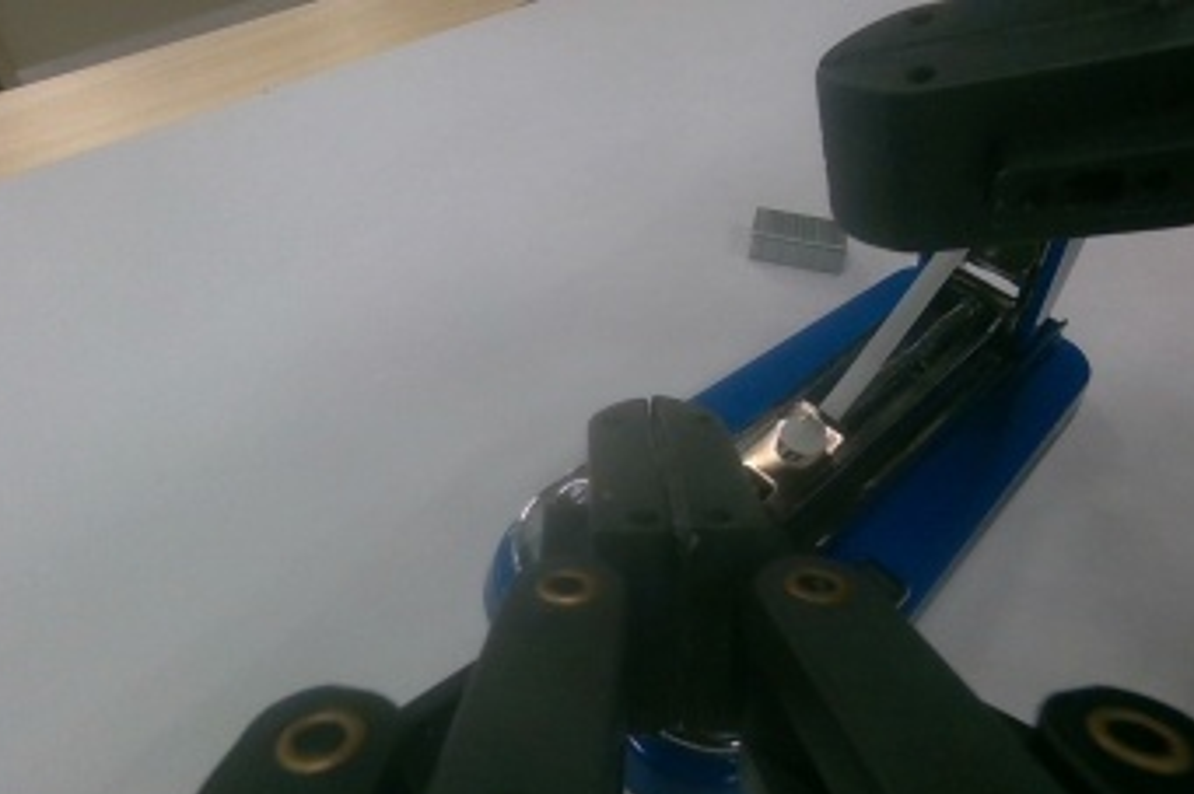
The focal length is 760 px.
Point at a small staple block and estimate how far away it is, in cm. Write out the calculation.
Location: (800, 239)
Opposite edges: (756, 233), (845, 249)
Size in the image = √((845 - 756)² + (249 - 233)²) = 90 px
Real size ≈ 2.3 cm
Depth = focal length · real size / size in the image = 760 · 2.3 / 90 = 19.4 cm
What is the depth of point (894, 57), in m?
0.084
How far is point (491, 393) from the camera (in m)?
0.165
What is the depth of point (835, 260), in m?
0.194
